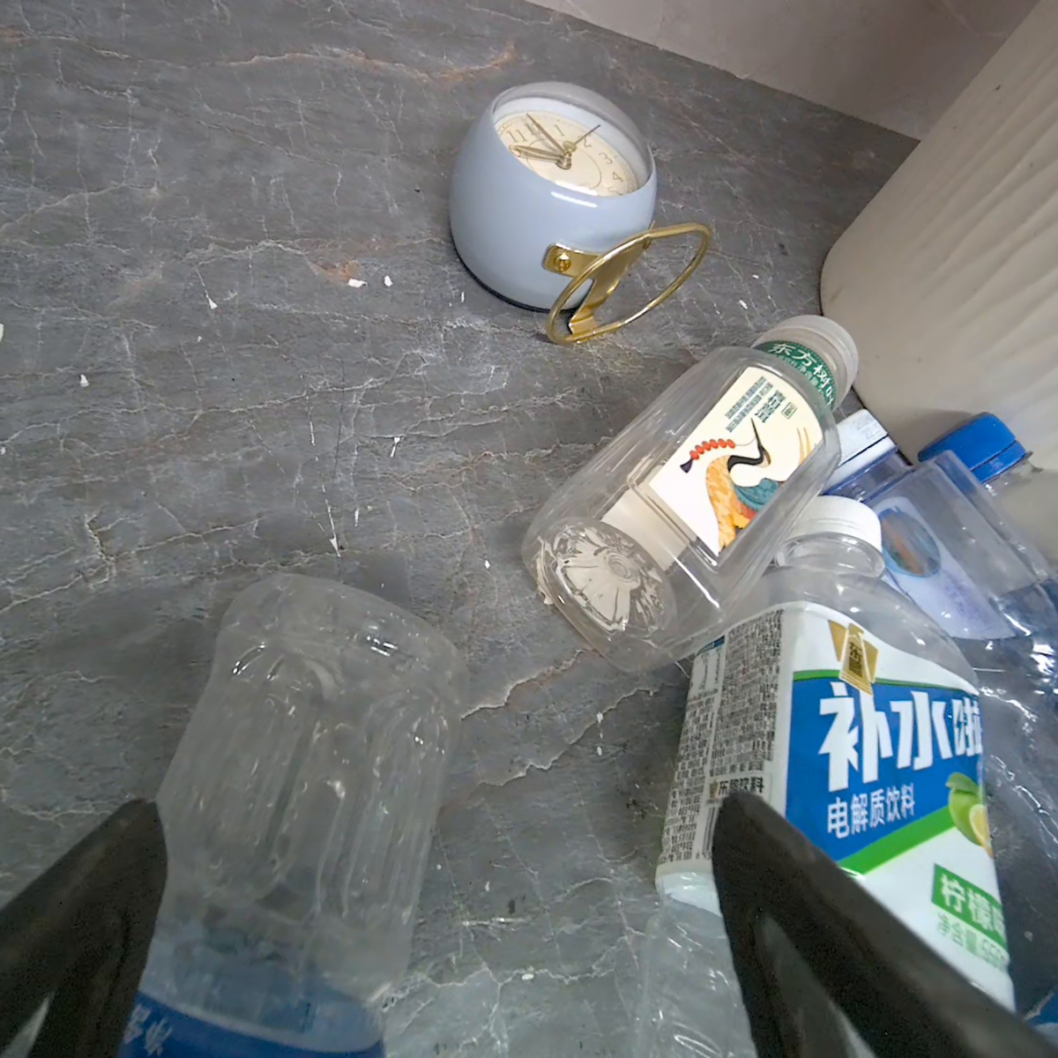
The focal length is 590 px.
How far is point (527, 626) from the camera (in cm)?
20.4
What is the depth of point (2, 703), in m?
0.157
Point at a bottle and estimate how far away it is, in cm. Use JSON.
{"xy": [651, 541], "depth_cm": 15.9}
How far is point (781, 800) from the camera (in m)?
0.139
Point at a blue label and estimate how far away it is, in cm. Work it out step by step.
Location: (887, 747)
Edges: (879, 838), (888, 682)
Size in the image = √((888 - 879)² + (838 - 682)²) = 156 px
True size ≈ 3.7 cm
Distance from the camera = focal length · true size / size in the image = 590 · 3.7 / 156 = 14.0 cm
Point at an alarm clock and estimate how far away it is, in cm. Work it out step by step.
Location: (552, 185)
Edges: (473, 274), (650, 150)
Size in the image = √((650 - 473)² + (274 - 150)²) = 216 px
True size ≈ 8.6 cm
Distance from the camera = focal length · true size / size in the image = 590 · 8.6 / 216 = 23.5 cm
